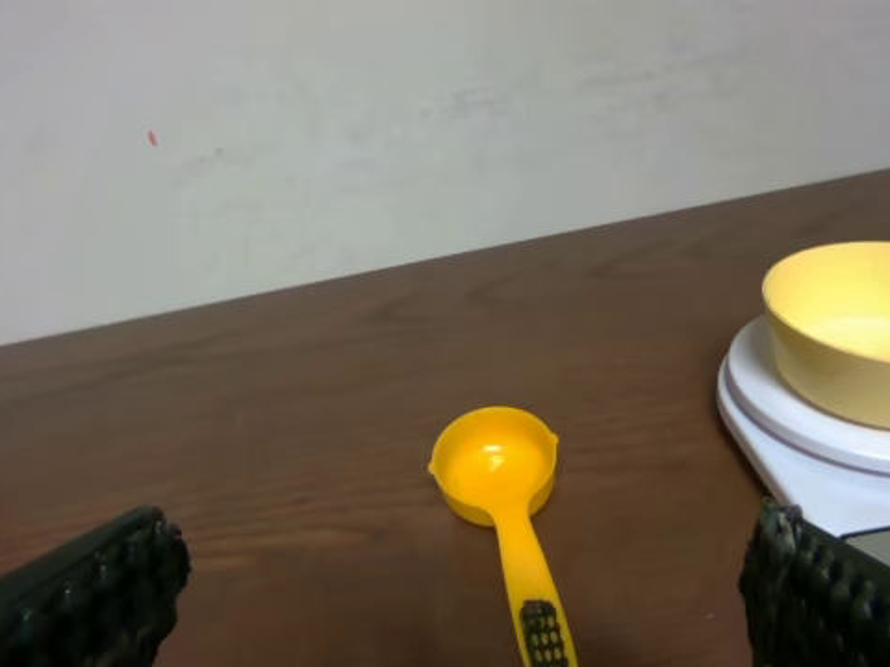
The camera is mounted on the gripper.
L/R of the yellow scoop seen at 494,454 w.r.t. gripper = Right
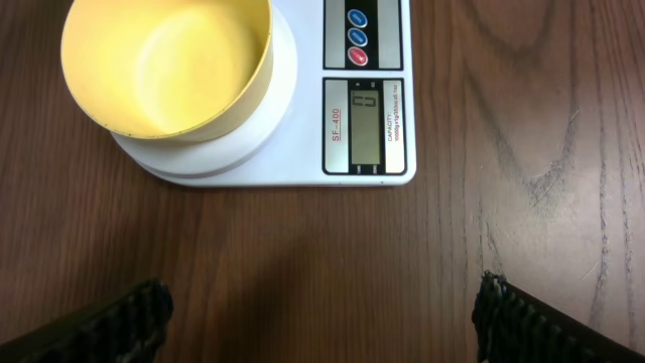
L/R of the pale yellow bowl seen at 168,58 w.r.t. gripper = Left
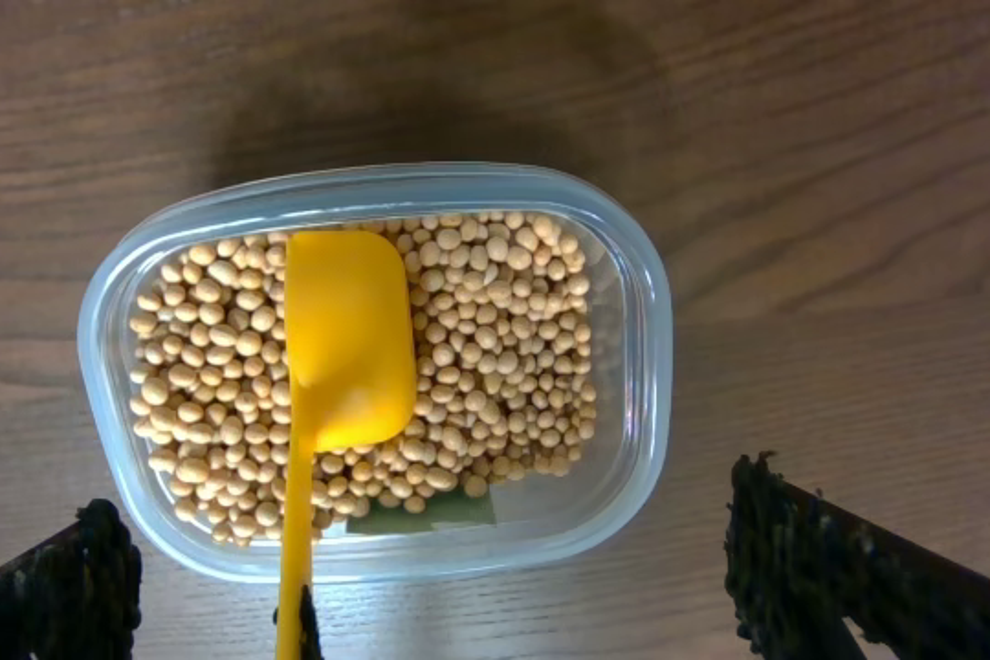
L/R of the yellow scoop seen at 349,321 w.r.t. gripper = Left
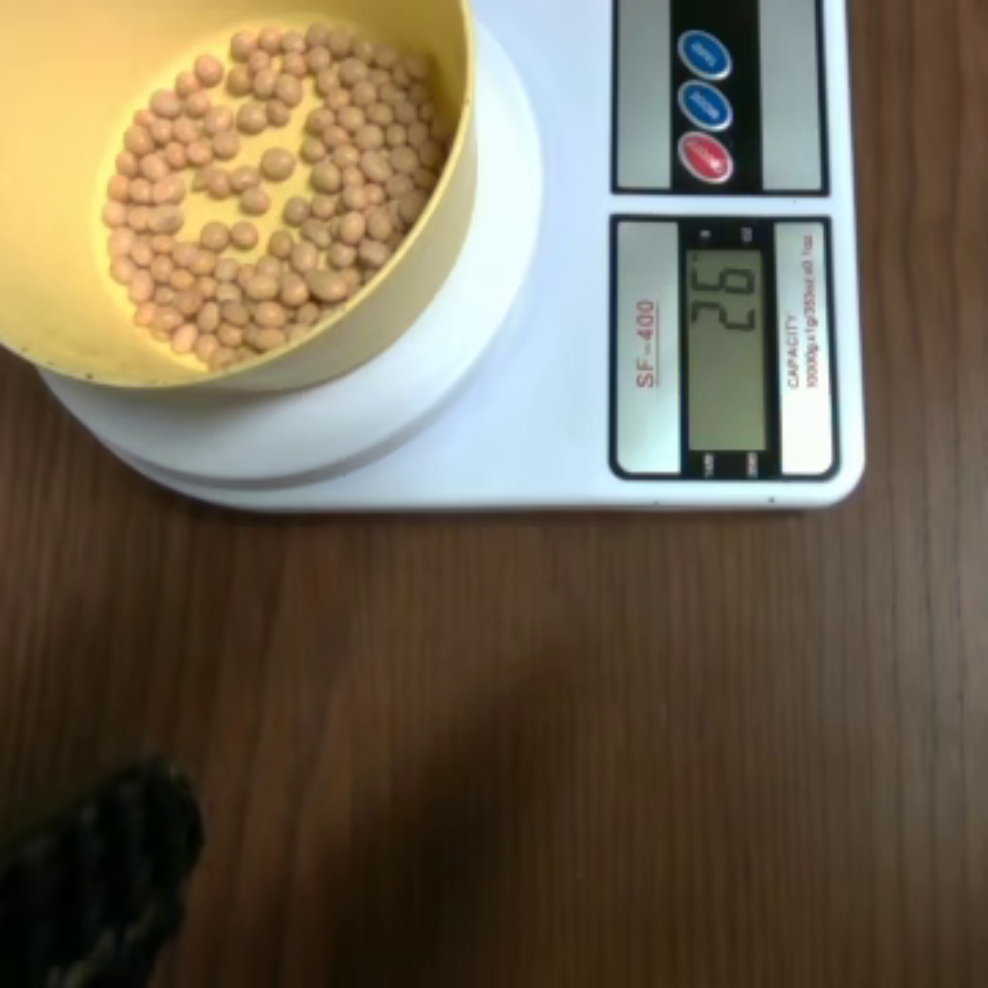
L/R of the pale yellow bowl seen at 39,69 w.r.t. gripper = Left
